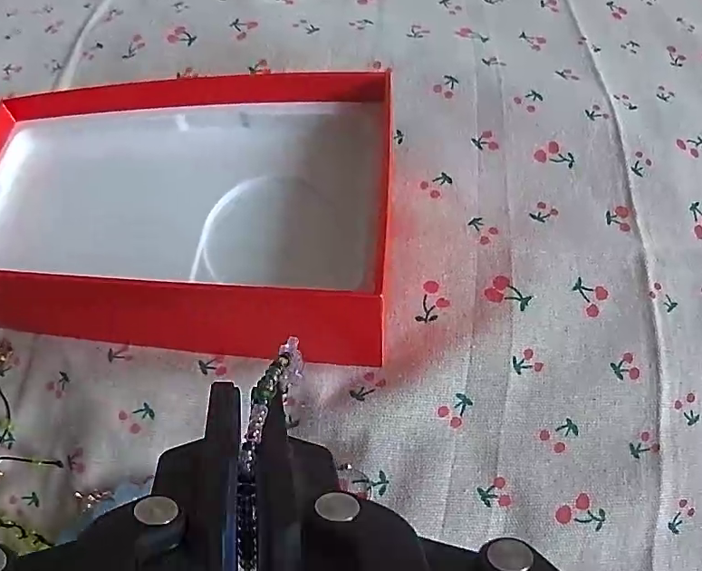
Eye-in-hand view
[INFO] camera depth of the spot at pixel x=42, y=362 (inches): 8
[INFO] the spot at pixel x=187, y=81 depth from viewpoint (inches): 8
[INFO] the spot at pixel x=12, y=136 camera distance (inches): 9
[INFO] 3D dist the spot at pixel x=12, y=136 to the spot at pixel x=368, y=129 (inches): 7
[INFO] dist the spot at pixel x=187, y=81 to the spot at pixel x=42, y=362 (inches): 5
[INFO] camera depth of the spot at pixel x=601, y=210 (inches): 9
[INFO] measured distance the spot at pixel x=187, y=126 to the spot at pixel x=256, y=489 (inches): 7
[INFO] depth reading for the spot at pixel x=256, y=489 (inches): 3
